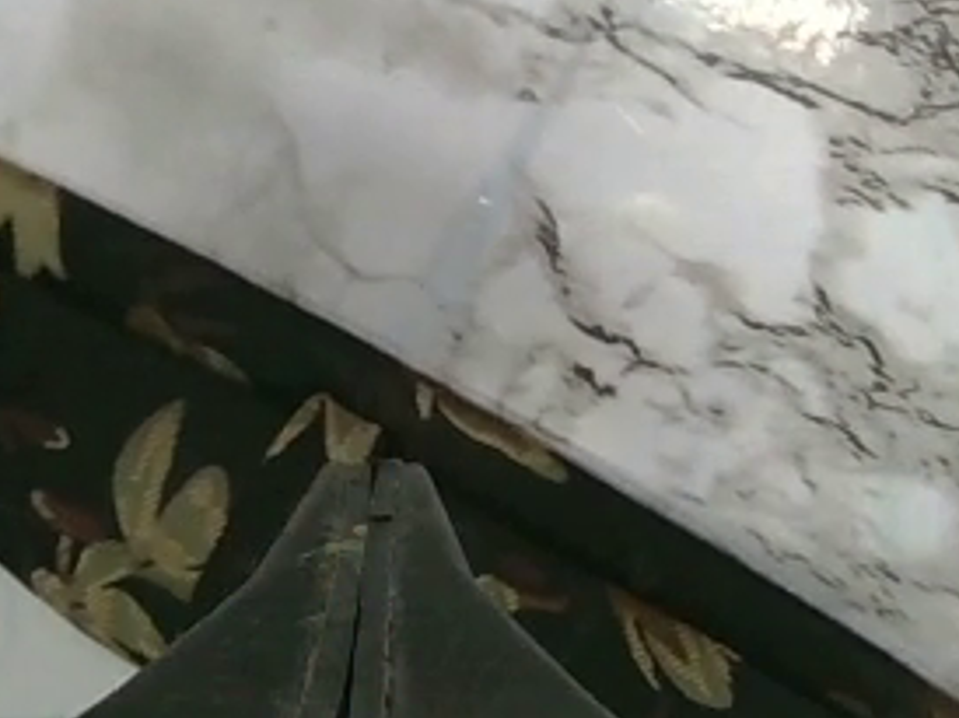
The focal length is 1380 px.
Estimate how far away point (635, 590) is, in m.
0.191
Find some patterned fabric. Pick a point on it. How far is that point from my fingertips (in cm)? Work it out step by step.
Where the fingertips would meet: pixel (376, 501), depth ~ 14.9 cm
Patterned fabric: pixel (110, 408), depth ~ 21.2 cm
Forward = object depth - fingertip depth = 21.2 - 14.9 = 6.3 cm
Right of the fingertips ~ -4.4 cm
Down from the fingertips ~ -0.6 cm
Straight-line distance = sqrt(forward**2 + right**2 + down**2) = sqrt(6.3**2 + (-4.4)**2 + (-0.6)**2) = 7.7 cm
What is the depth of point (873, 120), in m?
0.179
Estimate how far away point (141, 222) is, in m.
0.216
